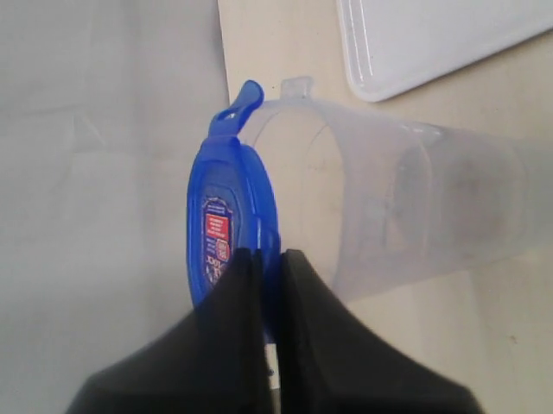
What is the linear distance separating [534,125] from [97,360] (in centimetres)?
40.8

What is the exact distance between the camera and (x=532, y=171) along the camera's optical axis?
0.240 meters

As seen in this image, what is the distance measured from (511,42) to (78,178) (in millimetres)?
389

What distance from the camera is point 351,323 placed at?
8.1 cm

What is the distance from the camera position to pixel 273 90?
1.488 feet

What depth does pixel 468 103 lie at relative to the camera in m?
0.272

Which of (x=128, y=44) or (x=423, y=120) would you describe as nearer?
(x=423, y=120)

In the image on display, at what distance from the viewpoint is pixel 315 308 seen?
0.284 ft

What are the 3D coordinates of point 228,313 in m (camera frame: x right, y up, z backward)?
(-0.009, -0.025, -0.083)

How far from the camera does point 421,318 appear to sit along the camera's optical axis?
0.303m

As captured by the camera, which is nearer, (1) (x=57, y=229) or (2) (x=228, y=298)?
(2) (x=228, y=298)

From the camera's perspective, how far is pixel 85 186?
434mm

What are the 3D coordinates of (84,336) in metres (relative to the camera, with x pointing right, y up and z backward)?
(-0.180, -0.141, -0.406)

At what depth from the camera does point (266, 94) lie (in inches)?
18.29

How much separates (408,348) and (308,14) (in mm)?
303

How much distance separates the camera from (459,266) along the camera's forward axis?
0.911ft

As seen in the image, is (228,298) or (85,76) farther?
(85,76)

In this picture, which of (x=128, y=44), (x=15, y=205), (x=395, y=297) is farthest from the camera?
(x=128, y=44)

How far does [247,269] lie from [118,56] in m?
0.441

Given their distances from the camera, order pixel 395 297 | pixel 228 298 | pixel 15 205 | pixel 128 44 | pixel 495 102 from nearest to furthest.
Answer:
pixel 228 298
pixel 495 102
pixel 395 297
pixel 15 205
pixel 128 44

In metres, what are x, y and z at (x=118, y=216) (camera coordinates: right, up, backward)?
(-0.163, -0.029, -0.445)

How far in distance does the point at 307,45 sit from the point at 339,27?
45 millimetres

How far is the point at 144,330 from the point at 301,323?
1.312 ft
